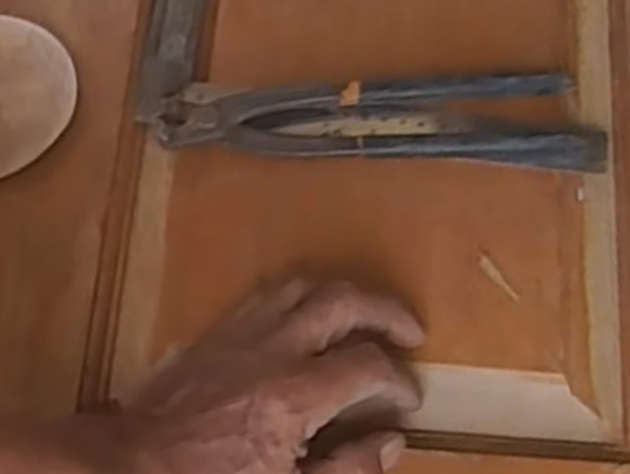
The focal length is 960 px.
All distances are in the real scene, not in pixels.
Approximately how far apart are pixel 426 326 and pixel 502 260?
0.053 meters

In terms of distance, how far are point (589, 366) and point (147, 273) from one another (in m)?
0.227

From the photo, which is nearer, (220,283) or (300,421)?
(300,421)

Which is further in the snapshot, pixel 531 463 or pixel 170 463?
pixel 531 463

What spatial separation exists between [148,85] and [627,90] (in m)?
0.261

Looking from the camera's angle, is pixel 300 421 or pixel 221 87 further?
pixel 221 87

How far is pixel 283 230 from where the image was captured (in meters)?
0.493

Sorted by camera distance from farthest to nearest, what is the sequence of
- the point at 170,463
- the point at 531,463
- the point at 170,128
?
the point at 170,128
the point at 531,463
the point at 170,463

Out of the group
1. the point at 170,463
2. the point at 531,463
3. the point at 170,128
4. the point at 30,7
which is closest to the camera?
the point at 170,463

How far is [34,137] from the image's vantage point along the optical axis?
1.622 feet

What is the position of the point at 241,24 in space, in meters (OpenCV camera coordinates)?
(-0.041, -0.119, 0.535)

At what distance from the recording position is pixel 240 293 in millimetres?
483

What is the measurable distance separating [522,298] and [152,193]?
0.659 ft

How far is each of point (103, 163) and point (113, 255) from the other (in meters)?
0.049

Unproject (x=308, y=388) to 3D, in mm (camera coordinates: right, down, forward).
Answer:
(-3, 64, 409)

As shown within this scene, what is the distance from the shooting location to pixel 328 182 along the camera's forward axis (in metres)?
0.499

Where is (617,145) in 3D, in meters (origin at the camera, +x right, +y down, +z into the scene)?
(0.162, -0.049, 0.514)

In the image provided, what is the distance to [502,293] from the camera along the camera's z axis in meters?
0.484

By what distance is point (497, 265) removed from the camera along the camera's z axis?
489mm

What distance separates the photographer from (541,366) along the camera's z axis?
18.55 inches

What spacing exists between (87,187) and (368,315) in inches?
6.32

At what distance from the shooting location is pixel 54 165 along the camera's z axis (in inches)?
19.54

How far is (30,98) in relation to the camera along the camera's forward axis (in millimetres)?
505
